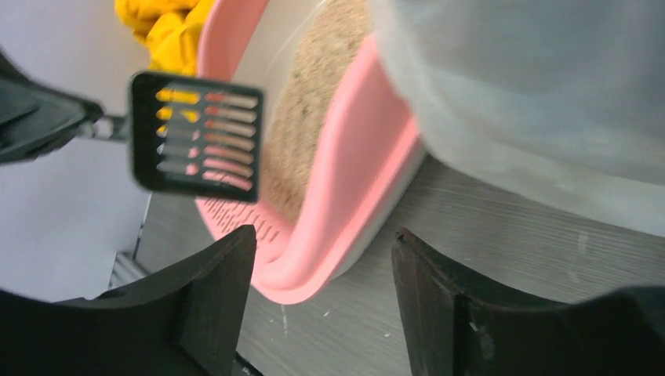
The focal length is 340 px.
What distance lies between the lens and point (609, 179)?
12.0 centimetres

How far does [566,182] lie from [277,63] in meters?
0.404

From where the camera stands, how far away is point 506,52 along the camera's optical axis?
99mm

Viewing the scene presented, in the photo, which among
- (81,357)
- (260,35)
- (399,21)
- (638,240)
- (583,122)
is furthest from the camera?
(260,35)

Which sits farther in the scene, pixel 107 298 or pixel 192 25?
pixel 192 25

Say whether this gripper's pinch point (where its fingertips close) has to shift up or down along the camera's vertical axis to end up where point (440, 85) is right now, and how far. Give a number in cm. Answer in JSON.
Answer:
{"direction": "up", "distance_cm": 6.4}

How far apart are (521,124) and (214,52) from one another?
1.187 ft

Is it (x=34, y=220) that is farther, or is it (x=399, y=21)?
(x=34, y=220)

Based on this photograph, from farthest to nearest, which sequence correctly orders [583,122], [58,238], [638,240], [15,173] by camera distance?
[58,238] > [15,173] > [638,240] > [583,122]

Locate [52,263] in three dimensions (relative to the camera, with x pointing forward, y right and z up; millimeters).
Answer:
(685, -564, -146)

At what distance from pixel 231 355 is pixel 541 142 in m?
0.129

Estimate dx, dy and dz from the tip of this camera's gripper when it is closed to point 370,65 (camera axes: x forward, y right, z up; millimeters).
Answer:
(73, 31, 102)

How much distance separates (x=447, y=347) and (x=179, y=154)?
26.7cm

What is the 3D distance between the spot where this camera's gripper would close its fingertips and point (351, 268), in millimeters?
240

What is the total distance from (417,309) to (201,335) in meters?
0.064

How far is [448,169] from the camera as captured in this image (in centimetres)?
32.5

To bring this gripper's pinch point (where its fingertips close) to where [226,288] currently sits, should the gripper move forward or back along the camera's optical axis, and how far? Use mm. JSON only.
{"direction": "back", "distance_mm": 42}

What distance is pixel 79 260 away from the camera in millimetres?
721

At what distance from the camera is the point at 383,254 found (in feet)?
1.167

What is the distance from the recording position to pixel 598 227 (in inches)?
9.75

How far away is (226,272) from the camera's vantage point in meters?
0.107

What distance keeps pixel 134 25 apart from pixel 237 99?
537mm

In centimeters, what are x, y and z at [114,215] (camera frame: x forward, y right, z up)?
(75.4, -48.0, -5.3)

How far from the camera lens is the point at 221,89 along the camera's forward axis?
264mm

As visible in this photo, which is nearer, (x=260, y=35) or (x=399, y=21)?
(x=399, y=21)

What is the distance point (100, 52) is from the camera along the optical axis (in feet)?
2.204

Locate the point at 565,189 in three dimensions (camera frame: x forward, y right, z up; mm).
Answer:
(131, 93, 1)
